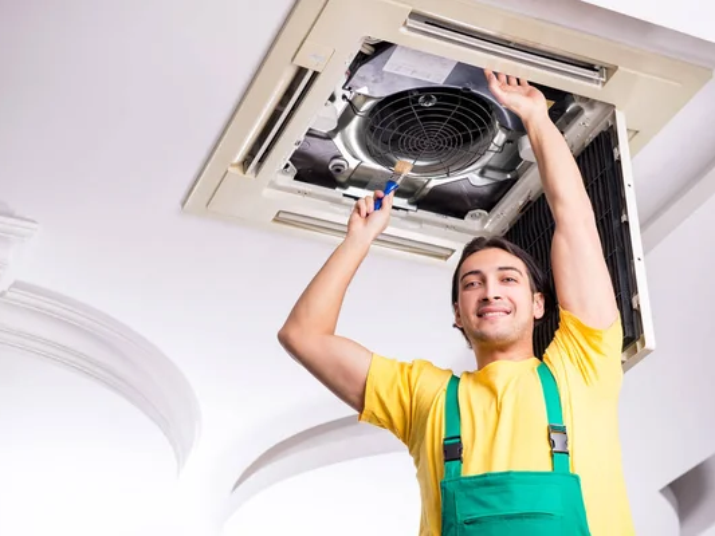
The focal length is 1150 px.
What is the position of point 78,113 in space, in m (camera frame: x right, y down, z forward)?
(-0.74, -0.41, 3.04)

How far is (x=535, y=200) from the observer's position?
306cm

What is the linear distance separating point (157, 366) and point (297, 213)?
3.66 ft

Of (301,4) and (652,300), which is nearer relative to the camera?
(301,4)

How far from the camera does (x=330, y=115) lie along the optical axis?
293 cm

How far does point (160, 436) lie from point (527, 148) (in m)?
2.37

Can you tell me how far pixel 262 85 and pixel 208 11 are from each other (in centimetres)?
24

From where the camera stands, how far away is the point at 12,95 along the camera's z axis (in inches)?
118

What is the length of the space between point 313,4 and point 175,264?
4.10 feet

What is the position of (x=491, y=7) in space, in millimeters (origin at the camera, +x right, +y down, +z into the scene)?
(307, -597, 2623)

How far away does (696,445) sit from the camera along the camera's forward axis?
14.5ft

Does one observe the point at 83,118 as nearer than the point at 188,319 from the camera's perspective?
Yes

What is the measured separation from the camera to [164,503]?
4999 mm

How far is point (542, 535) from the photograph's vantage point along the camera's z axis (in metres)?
1.75

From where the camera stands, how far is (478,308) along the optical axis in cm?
206

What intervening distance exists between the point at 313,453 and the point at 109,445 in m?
0.91

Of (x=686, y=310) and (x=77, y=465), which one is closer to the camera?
(x=686, y=310)

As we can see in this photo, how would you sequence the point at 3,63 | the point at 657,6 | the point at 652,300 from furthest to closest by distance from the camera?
the point at 652,300 > the point at 3,63 > the point at 657,6

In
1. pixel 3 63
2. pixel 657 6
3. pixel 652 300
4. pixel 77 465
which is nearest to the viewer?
pixel 657 6

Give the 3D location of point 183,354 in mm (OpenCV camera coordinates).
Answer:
(-617, 306, 4051)

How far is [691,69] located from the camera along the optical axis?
2.82m

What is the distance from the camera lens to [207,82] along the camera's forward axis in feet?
9.56

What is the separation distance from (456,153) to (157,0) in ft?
2.90
